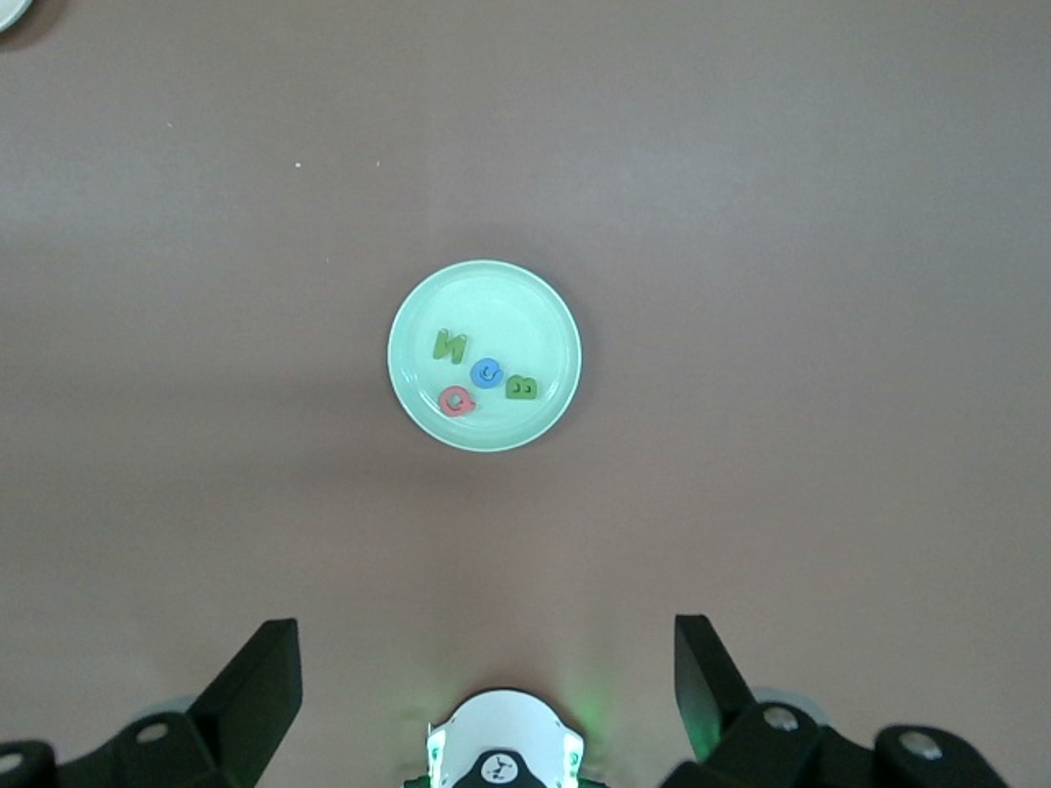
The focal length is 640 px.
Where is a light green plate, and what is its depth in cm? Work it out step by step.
Pixel: (483, 352)
Opposite edges: (388, 356), (580, 356)
Size in the image = 580 - 388 = 192 px
Real size ~ 19.8 cm
Depth = focal length * real size / size in the image = 640 * 19.8 / 192 = 66.0 cm
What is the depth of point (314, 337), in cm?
67.8
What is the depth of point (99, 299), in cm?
67.5
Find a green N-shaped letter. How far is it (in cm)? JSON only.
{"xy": [447, 345], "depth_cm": 67.3}
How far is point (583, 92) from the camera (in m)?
0.625
